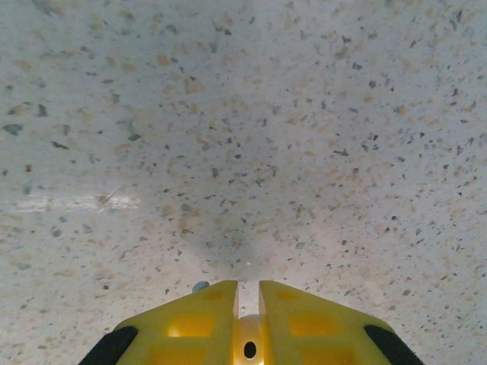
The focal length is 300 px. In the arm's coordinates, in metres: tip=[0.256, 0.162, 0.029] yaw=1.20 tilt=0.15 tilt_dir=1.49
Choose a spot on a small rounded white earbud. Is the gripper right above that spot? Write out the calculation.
Small rounded white earbud: at (249, 342)
Spot straight below the gripper: (240, 257)
Error right in the image ≈ -0.002 m
Error up in the image ≈ -0.007 m
Image right, in the arm's axes = (cos(yaw), sin(yaw)) = (cos(1.20), sin(1.20)) = (0.362, 0.932)
Image up, in the arm's axes = (-sin(yaw), cos(yaw)) = (-0.932, 0.362)
Move = error right · image right + error up · image up = -0.002 · (0.362, 0.932) + (-0.007) · (-0.932, 0.362) = (0.006, -0.004) m
Target = tip + move = (0.256, 0.162) + (0.006, -0.004) = (0.262, 0.158) m
Length of the move = √(0.006² + (-0.004)²) = 0.007 m
Lined up (within 0.02 m)? 0.007 < 0.02, so yes
